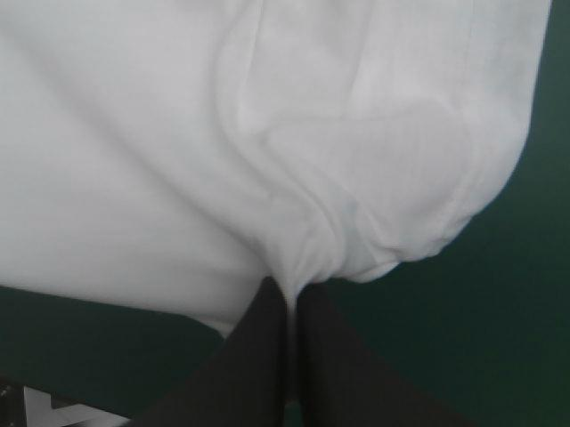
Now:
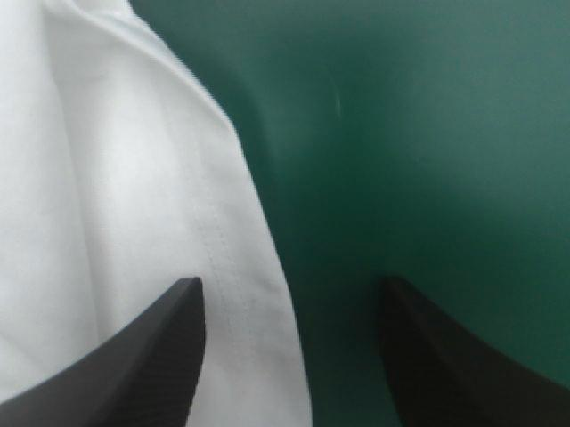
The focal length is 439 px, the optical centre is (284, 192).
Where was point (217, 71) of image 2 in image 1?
out of view
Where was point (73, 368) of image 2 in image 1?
on the gripper
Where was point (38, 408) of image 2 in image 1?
on the gripper
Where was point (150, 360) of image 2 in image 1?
on the gripper
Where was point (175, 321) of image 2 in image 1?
on the gripper
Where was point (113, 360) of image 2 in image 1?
on the gripper
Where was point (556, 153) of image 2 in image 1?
out of view
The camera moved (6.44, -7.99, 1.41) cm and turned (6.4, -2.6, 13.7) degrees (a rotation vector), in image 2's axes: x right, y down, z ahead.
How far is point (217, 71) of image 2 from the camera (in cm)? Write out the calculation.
Match in image 1: out of view, so can't triangulate
Depth ≈ 10.9 cm
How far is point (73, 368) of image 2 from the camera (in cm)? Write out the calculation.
Match in image 1: it moves with the camera, so can't triangulate
Depth ≈ 7.7 cm
